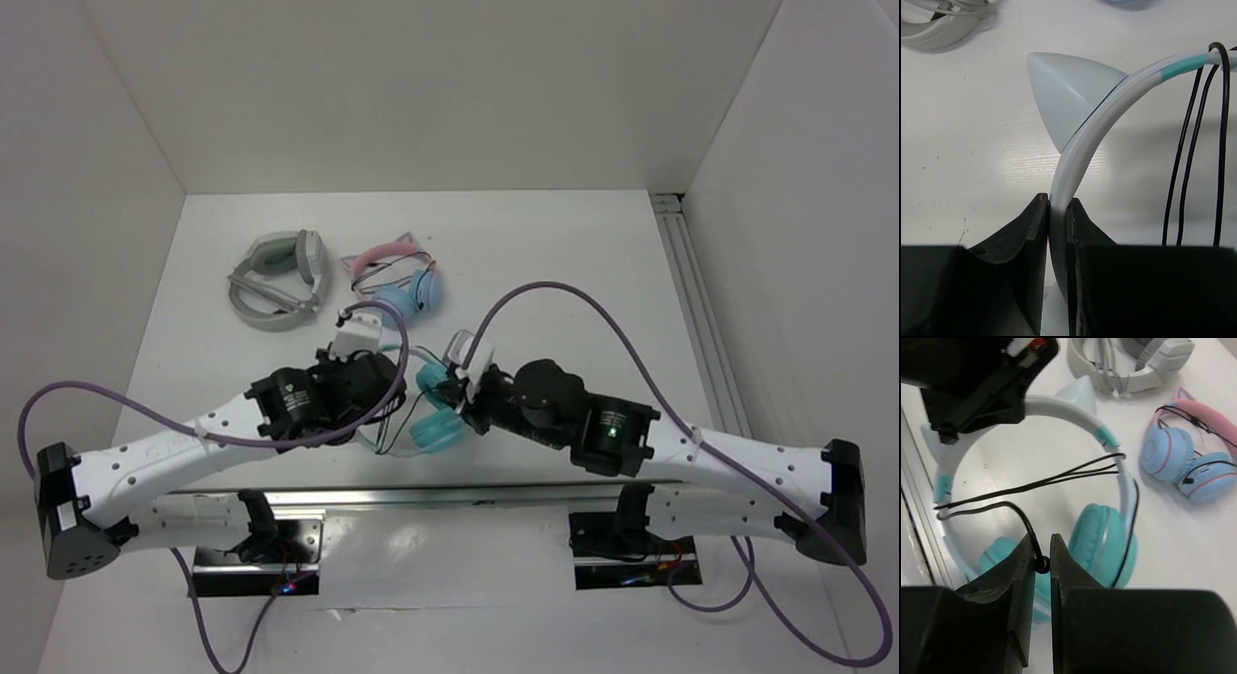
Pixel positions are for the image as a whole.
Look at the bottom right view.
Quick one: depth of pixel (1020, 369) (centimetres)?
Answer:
15.2 centimetres.
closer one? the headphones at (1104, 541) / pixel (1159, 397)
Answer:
The headphones at (1104, 541).
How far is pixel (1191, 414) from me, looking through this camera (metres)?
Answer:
0.519 metres.
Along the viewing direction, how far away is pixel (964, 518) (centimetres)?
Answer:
38.2 centimetres.
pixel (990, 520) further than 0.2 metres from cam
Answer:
Yep.
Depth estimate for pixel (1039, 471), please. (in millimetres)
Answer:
432 millimetres.
